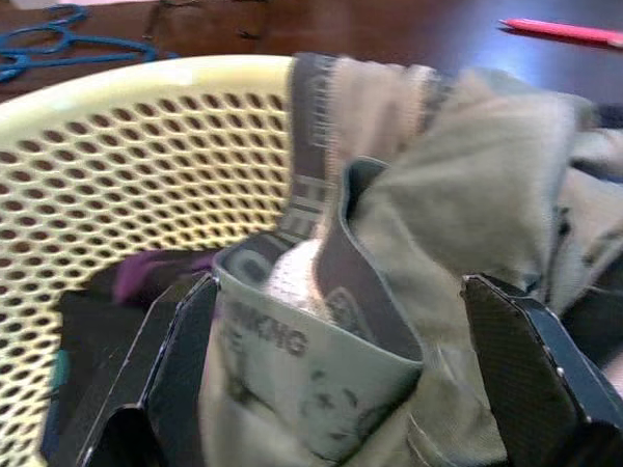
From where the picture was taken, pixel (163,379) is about 71 mm away.
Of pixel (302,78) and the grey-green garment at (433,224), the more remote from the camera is pixel (302,78).
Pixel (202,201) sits 270 mm from the camera.
